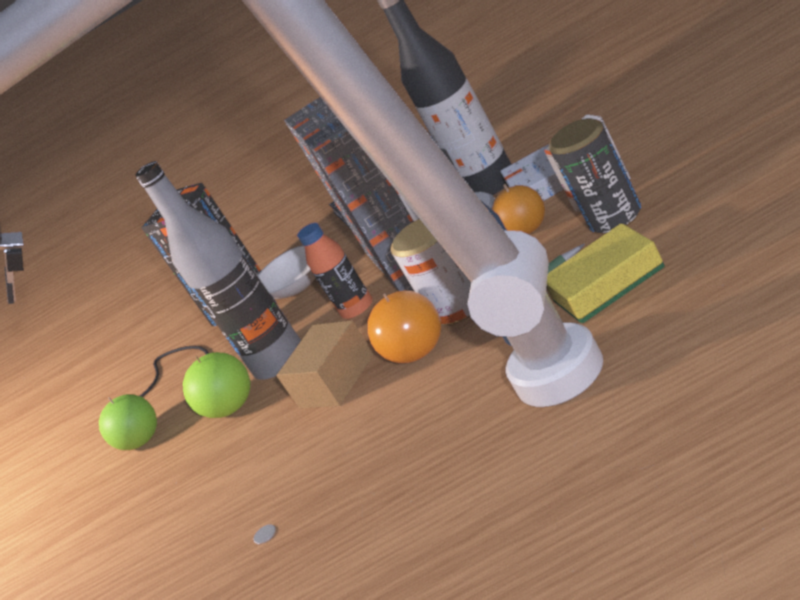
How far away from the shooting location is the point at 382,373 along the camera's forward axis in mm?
1460

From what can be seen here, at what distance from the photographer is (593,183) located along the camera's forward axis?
4.660ft

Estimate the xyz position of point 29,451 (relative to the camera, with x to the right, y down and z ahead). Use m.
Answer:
(-0.512, 0.209, 1.752)

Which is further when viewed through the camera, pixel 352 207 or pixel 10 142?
pixel 10 142

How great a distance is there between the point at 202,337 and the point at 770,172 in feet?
2.636

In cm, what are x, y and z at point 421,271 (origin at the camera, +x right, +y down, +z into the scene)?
(2.4, -3.2, 142.9)

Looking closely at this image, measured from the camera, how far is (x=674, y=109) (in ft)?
5.331

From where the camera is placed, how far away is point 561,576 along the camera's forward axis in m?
1.061

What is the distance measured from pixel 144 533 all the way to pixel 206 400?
6.87 inches

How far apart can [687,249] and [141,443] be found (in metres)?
0.710

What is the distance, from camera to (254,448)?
146.6 cm

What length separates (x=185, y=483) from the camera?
1480 mm

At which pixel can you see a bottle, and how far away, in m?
[334, 272], 1.570 m

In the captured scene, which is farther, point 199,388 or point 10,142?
point 10,142

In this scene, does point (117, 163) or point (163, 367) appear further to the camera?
point (117, 163)

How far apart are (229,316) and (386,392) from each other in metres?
0.236

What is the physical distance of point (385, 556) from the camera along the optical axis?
1195 millimetres

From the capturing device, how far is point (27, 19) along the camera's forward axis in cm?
107.8
